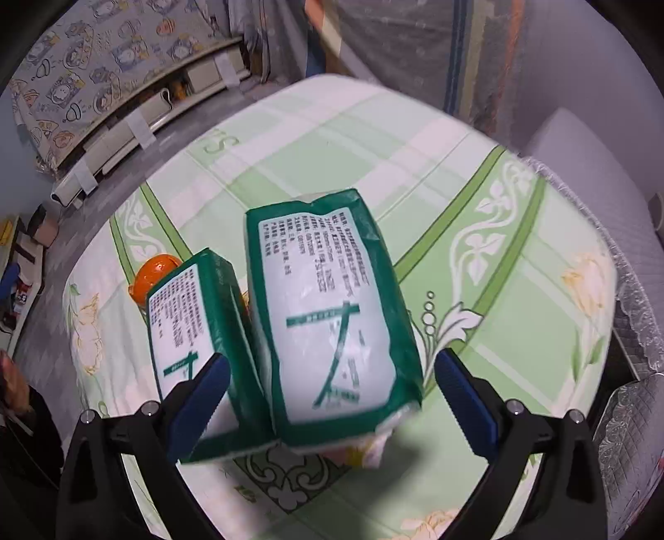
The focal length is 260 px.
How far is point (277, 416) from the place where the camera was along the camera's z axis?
0.364 ft

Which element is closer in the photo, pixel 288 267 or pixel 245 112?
pixel 288 267

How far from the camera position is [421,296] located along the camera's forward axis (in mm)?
214

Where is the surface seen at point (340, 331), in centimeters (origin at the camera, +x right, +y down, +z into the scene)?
(0.4, 3.0, 12.2)

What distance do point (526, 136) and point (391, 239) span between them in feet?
4.441

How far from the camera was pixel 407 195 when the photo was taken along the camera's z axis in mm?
264

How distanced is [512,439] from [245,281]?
0.231m

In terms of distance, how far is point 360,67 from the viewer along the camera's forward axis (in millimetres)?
1050

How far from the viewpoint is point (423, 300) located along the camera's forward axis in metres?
0.212

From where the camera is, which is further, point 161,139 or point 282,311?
point 161,139

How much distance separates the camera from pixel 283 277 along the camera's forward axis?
13.6cm

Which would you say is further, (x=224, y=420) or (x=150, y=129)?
(x=150, y=129)

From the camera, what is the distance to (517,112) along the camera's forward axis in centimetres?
79.7

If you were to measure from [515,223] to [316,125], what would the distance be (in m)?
0.298

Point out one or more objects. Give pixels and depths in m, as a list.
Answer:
- larger pack (332, 315): 0.125 m
- smaller pack (194, 332): 0.145 m

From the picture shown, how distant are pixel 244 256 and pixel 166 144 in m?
1.809

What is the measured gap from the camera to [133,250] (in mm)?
260

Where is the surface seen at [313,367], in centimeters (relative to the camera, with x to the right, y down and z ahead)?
(-0.9, 4.6, 11.6)
